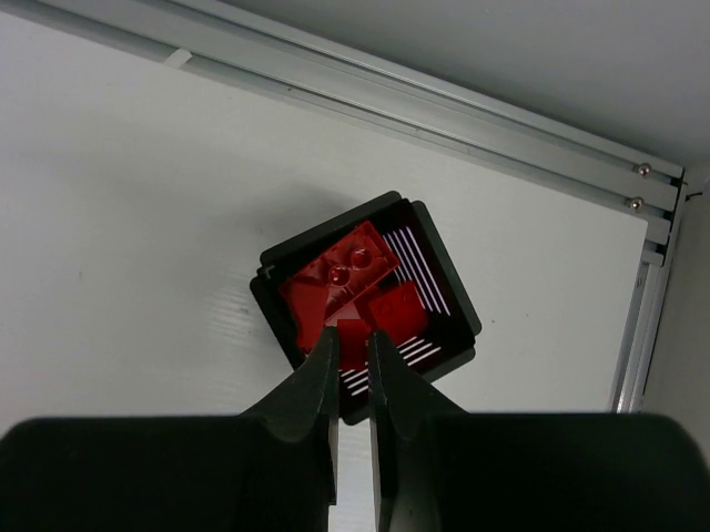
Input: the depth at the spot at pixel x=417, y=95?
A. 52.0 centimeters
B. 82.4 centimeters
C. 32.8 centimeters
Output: C. 32.8 centimeters
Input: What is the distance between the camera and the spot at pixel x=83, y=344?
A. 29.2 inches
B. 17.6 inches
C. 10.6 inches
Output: C. 10.6 inches
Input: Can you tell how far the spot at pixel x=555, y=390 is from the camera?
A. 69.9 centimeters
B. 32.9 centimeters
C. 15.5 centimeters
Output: B. 32.9 centimeters
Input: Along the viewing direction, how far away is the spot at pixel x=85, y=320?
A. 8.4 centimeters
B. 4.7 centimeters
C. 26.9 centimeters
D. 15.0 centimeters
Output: C. 26.9 centimeters
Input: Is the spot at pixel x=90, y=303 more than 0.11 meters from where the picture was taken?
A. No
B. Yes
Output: B. Yes
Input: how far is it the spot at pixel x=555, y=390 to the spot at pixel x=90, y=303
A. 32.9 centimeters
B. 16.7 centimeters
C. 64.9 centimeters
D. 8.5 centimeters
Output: A. 32.9 centimeters
